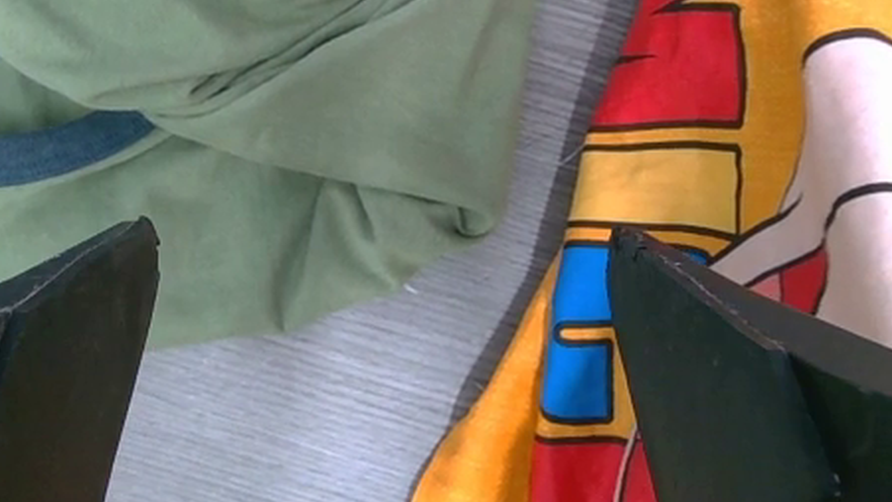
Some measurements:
Operator: Suppose the photo fades out column by column, beginning on the right. Is the orange cartoon-print towel @ x=809, y=119 gone before the middle of the picture?
Robot: Yes
Operator: From the camera's own point of view, is the orange cartoon-print towel @ x=809, y=119 toward its left or right?
Robot: Right
